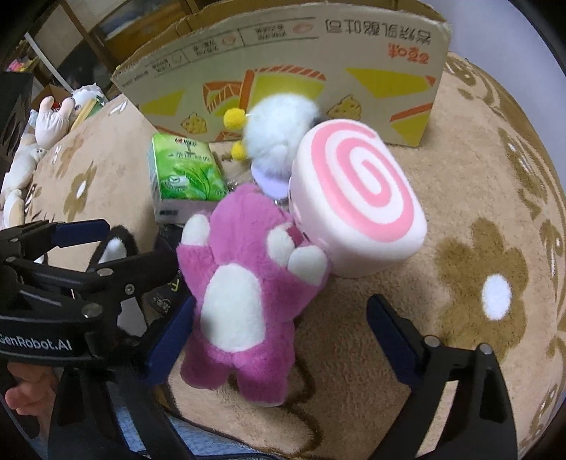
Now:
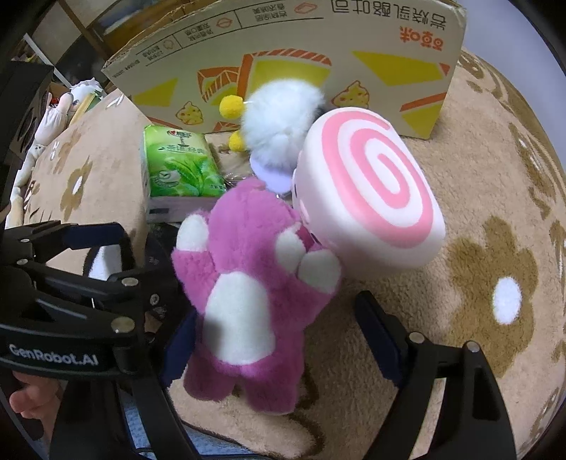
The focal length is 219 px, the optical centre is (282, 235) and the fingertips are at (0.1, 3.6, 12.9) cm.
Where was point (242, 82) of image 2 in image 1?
[244, 96]
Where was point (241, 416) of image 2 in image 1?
[242, 411]
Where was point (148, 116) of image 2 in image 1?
[154, 124]
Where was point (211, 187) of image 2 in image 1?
[216, 192]
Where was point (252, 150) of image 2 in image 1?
[253, 159]
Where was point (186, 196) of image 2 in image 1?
[194, 199]
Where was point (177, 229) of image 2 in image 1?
[181, 228]
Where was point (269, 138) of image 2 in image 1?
[269, 148]
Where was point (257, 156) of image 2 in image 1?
[258, 165]
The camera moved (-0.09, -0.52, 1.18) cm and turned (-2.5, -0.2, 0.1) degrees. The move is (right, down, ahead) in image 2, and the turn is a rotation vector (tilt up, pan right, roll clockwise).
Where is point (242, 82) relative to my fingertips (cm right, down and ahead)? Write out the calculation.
Same point in image 1: (244, 96)
Lens distortion: too large to triangulate
Depth by eye ≈ 11.4 cm
Right of the camera ≈ -2.5 cm
Down from the camera ≈ -9.8 cm
Offset = (right, down, depth) − fingertips = (-2.5, -9.8, 11.4) − (0.1, 3.6, 12.9) = (-2.6, -13.4, -1.5) cm
If I closed now, would that point be between the fingertips? no
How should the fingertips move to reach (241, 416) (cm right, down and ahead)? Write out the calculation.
Same point in image 1: (242, 411)
Lens distortion: too large to triangulate
Depth by eye ≈ 11.0 cm
Right of the camera ≈ -2.8 cm
Down from the camera ≈ 12.5 cm
Offset = (right, down, depth) − fingertips = (-2.8, 12.5, 11.0) − (0.1, 3.6, 12.9) = (-2.9, 8.9, -1.9) cm
If I closed now, would that point be between the fingertips? no
